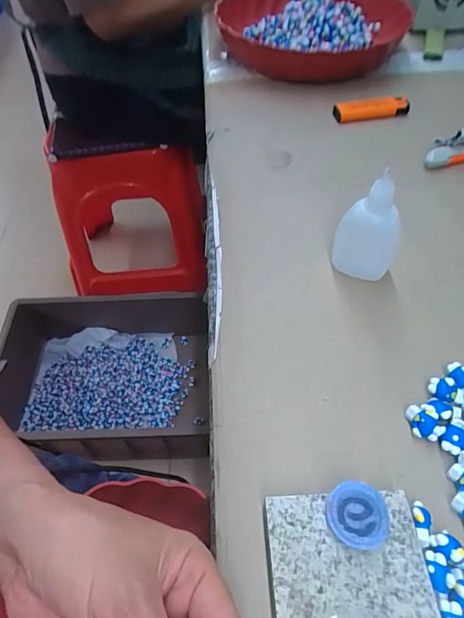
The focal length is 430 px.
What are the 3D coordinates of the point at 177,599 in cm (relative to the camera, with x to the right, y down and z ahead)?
(-2.4, 12.5, 18.3)

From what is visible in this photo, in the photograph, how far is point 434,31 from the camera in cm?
60.9

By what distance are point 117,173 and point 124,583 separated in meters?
0.84

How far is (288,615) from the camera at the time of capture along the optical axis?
197 mm

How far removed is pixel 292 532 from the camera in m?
0.22

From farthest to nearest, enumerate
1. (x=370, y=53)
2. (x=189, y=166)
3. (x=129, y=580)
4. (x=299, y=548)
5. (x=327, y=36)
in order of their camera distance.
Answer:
(x=189, y=166) → (x=327, y=36) → (x=370, y=53) → (x=299, y=548) → (x=129, y=580)

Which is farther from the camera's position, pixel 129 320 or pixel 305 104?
pixel 129 320

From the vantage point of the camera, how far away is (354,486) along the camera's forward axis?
0.23 meters

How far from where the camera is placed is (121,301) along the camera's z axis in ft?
3.35

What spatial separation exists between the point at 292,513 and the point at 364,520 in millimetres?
37

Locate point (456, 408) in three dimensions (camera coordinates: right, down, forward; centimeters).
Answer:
(13.7, 6.1, 26.6)

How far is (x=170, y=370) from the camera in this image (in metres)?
1.08

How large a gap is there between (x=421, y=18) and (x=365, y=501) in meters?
0.65

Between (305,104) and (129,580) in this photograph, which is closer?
(129,580)

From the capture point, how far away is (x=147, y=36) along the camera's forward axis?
0.68 metres

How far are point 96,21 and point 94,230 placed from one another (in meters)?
0.82

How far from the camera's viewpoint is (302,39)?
1.897 ft

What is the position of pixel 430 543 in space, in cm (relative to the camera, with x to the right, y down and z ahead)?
(10.0, 11.9, 22.0)

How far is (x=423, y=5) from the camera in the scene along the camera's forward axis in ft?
1.93

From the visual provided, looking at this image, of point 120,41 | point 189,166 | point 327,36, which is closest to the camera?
point 327,36

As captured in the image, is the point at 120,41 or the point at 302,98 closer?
the point at 302,98

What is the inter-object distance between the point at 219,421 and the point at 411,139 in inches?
14.53

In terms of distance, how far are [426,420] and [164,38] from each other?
2.294 ft
